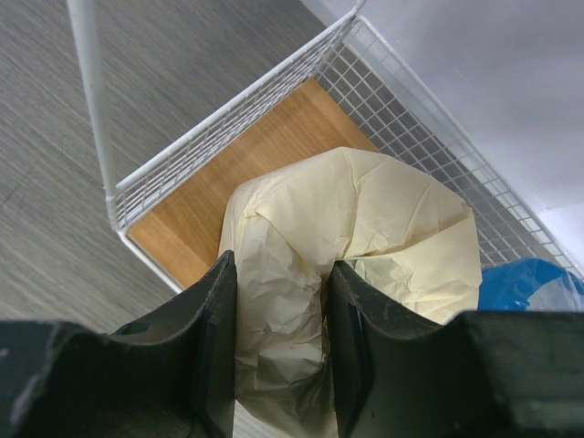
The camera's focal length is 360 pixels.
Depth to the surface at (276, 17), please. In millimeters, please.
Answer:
322 mm
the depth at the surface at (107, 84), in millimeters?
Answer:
246 mm
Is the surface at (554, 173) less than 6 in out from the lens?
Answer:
no
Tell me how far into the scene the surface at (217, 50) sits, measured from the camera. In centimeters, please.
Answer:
28.8 cm
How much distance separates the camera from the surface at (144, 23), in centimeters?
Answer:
26.9 cm
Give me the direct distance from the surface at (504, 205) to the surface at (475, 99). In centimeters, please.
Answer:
11.9 cm
